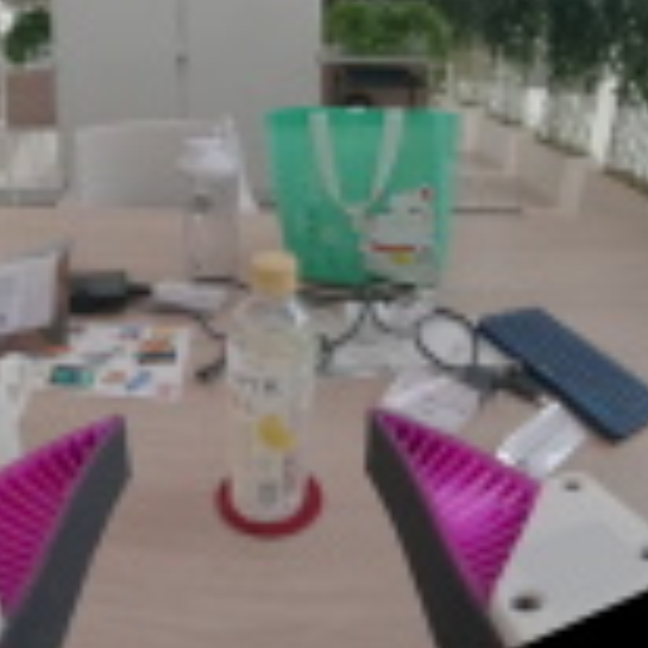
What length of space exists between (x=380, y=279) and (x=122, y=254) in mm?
431

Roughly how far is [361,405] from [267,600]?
0.25m

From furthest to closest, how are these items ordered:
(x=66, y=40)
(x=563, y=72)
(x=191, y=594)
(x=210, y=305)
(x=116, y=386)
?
(x=563, y=72) → (x=66, y=40) → (x=210, y=305) → (x=116, y=386) → (x=191, y=594)

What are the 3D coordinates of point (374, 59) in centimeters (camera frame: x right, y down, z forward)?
(32.0, -146.8, 285.5)

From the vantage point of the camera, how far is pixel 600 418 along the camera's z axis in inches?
20.81

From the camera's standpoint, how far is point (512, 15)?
3.75 metres

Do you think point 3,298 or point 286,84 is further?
point 286,84

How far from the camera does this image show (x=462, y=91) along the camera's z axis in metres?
4.93

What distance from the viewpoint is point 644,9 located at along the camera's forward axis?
2.30 m

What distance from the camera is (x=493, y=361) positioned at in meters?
0.65

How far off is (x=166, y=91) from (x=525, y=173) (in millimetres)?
2653

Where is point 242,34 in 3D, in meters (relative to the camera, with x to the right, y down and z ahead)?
(-0.426, -1.585, 2.717)

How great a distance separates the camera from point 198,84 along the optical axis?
2.83 meters

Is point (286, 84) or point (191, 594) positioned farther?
point (286, 84)

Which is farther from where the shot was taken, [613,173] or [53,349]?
[613,173]

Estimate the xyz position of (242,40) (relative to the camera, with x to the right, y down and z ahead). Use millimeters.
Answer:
(-428, -1553, 2734)

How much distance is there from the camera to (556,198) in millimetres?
3447

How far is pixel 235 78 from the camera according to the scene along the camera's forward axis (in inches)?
111.48

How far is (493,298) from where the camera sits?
793 millimetres

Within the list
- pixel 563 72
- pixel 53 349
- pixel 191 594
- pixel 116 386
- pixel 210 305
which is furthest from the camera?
pixel 563 72

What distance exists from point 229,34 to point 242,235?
227.3 centimetres

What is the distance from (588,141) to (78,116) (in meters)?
3.36

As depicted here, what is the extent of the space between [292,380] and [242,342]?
1.62 inches
